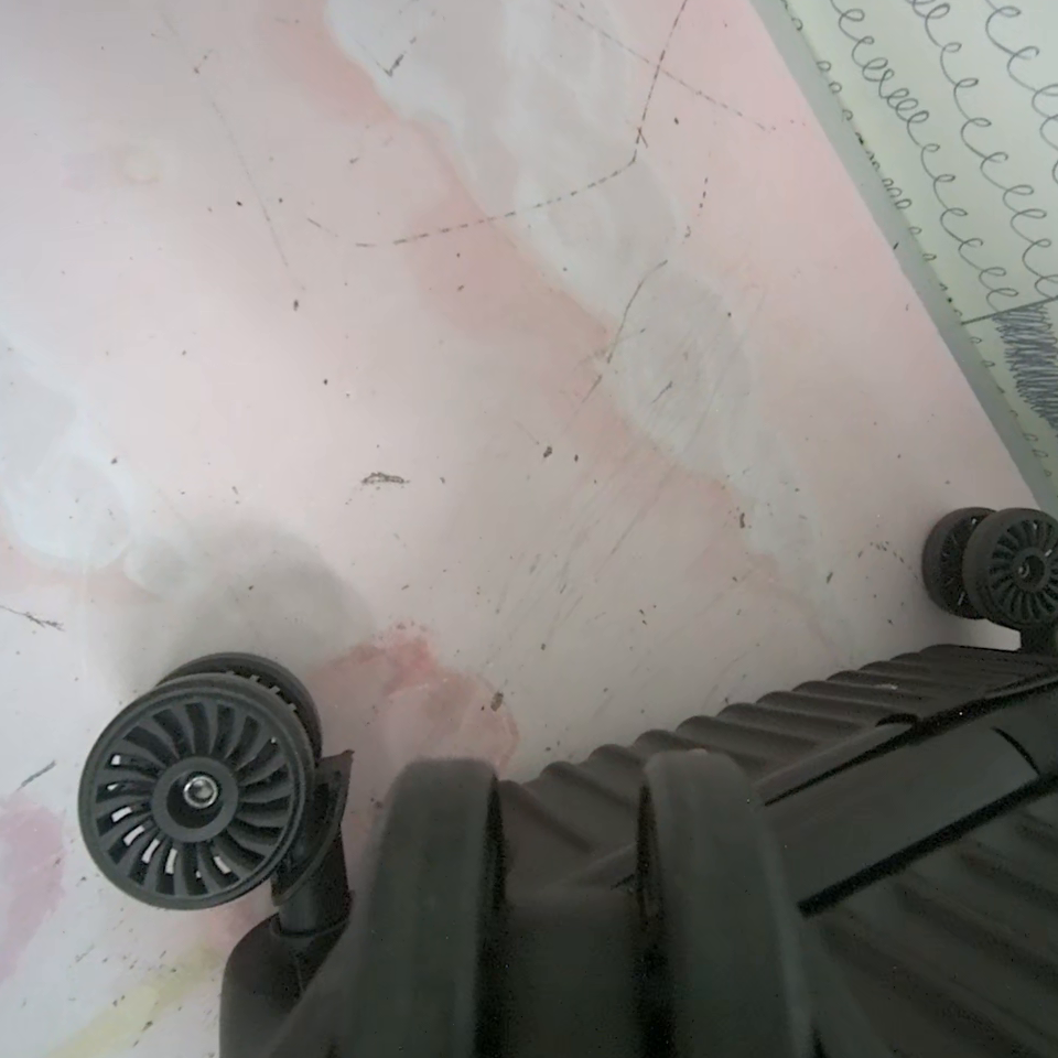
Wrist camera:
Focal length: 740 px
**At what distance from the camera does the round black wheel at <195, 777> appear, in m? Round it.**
0.17 m

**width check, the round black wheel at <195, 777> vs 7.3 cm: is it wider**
No

